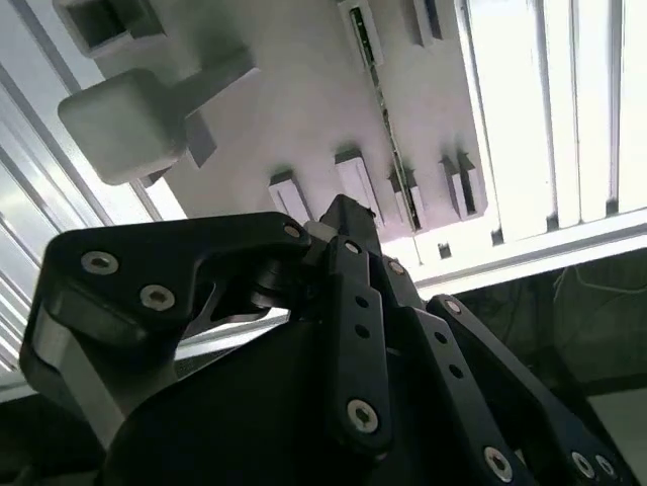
**If I'm looking through this camera, how far away is the tray @ (x=292, y=111)?
[A] 9.8 inches
[B] 20.2 inches**
[A] 9.8 inches

**If I'm looking through this camera, how far away is the ram @ (x=382, y=101)?
[A] 13.6 inches
[B] 27.2 inches
[C] 9.6 inches
[D] 19.2 inches**
[C] 9.6 inches

**If I'm looking through this camera, how far away is the spot at (x=468, y=391)?
[A] 1.6 inches
[B] 3.2 inches**
[B] 3.2 inches

**If I'm looking through this camera, how far away is the spot at (x=166, y=279)?
[A] 1.5 inches
[B] 3.0 inches
[C] 2.2 inches
[D] 4.3 inches**
[B] 3.0 inches

**If I'm looking through this camera, how far away is the spot at (x=47, y=346)?
[A] 4.3 inches
[B] 3.0 inches
[C] 6.3 inches**
[B] 3.0 inches

**If I'm looking through this camera, how far away is the spot at (x=408, y=322)?
[A] 6.3 inches
[B] 3.9 inches**
[B] 3.9 inches

**Distance of the spot at (x=190, y=187) from camera < 20 inches?
[A] Yes
[B] No**
[A] Yes

